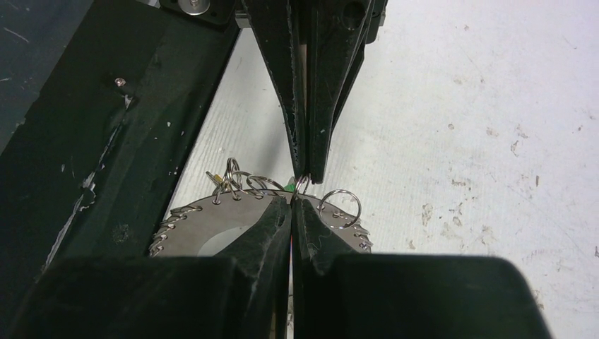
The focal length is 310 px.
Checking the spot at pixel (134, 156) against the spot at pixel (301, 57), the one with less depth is the spot at pixel (301, 57).
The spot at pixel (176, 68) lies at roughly 0.29m from the camera.
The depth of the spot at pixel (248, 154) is 0.28m.
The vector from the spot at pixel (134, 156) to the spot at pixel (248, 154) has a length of 0.10m.
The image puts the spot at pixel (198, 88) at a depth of 0.29m.
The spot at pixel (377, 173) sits 0.29m from the camera.
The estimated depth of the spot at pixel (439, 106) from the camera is 0.33m.
